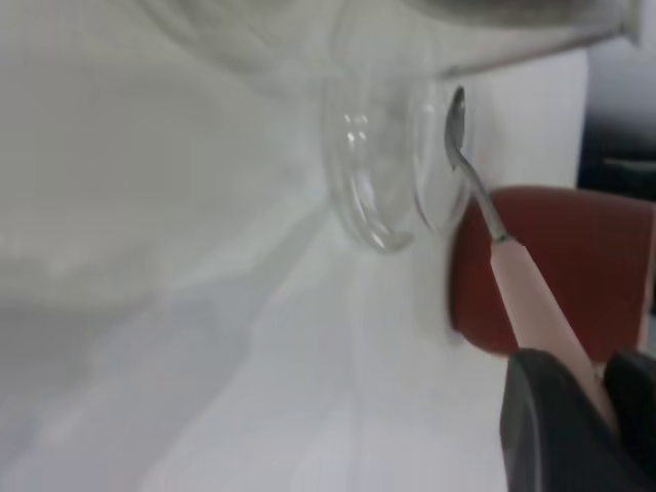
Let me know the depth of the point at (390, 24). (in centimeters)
22.2
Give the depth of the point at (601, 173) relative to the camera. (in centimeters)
103.9
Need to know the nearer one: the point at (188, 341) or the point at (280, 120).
point at (188, 341)
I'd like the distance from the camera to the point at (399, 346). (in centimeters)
27.1
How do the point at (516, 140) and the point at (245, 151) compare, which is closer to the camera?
point at (245, 151)
